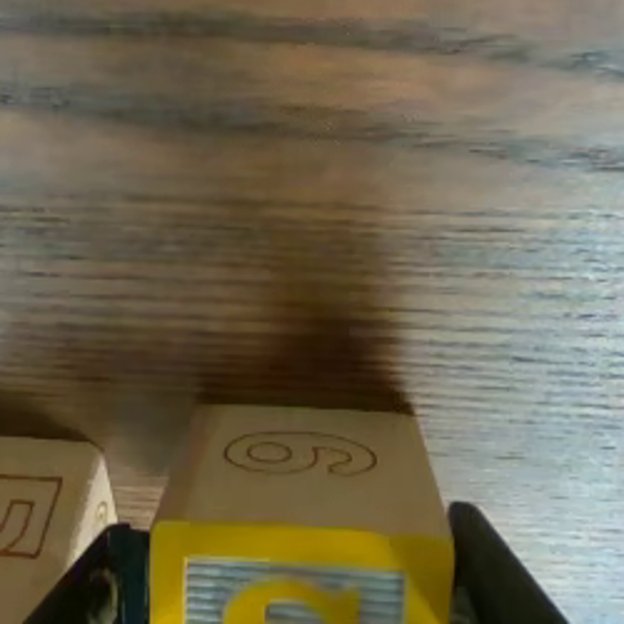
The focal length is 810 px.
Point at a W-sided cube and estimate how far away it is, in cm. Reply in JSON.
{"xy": [300, 525], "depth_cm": 7.8}
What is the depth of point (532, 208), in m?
0.086
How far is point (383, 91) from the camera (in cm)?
7.9
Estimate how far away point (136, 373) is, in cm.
10.6
